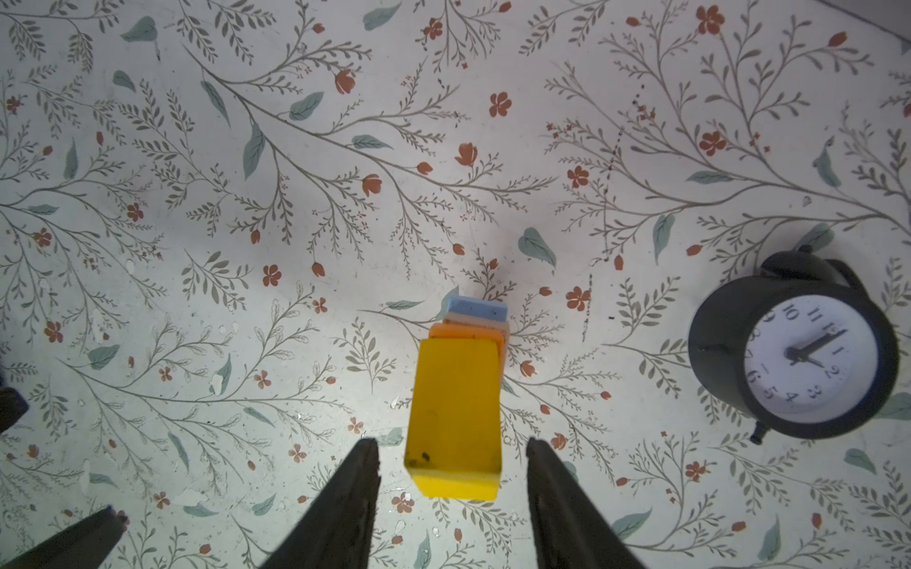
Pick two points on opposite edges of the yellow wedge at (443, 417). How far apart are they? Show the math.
Actual size: about 3.2 cm
Edges: (410, 415), (499, 421)
Size in the image = sqrt((499 - 410)^2 + (421 - 415)^2) = 89 px
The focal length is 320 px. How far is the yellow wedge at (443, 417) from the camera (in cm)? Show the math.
Depth = focal length * actual size / size in the image = 320 * 3.2 / 89 = 11.5 cm
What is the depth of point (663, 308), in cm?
22.6
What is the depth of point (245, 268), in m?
0.255
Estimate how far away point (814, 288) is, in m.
0.179
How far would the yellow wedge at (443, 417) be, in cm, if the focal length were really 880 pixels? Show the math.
Depth = focal length * actual size / size in the image = 880 * 3.2 / 89 = 31.6 cm
